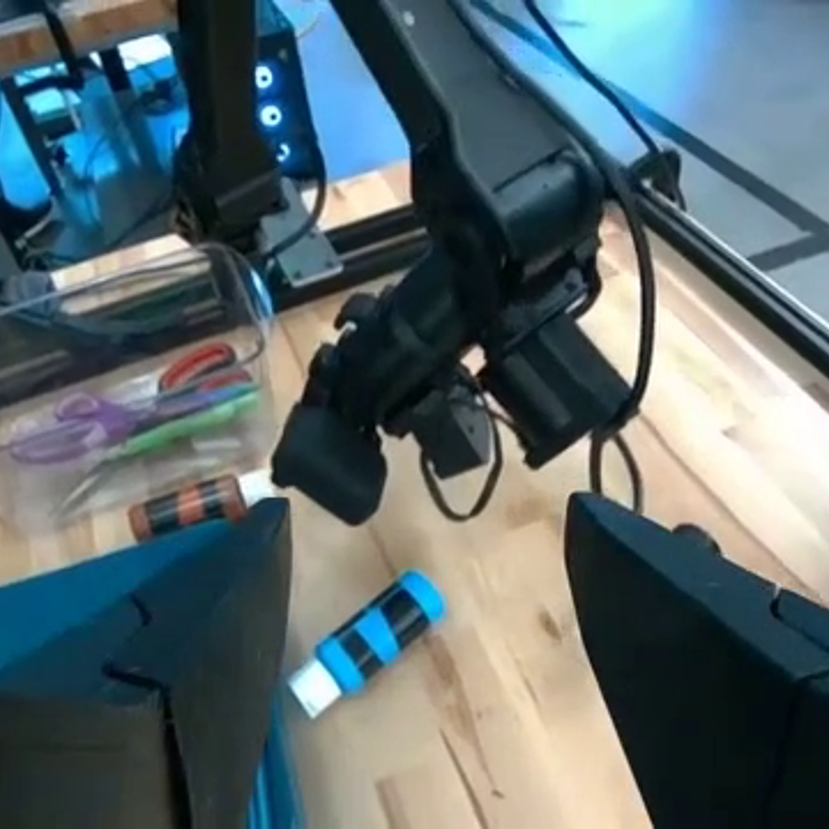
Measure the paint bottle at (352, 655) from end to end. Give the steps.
Actual span ≈ 10.1 cm
Opposite edges: (297, 701), (436, 587)
Span in the image = √((436 - 297)² + (701 - 587)²) = 180 px
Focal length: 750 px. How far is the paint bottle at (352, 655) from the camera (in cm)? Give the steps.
Distance from the camera = focal length · actual span / span in the image = 750 · 10.1 / 180 = 42.1 cm
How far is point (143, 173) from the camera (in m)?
2.47
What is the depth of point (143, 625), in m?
0.07
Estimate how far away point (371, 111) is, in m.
2.81
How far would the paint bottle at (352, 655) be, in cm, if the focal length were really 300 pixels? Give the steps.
Distance from the camera = focal length · actual span / span in the image = 300 · 10.1 / 180 = 16.8 cm
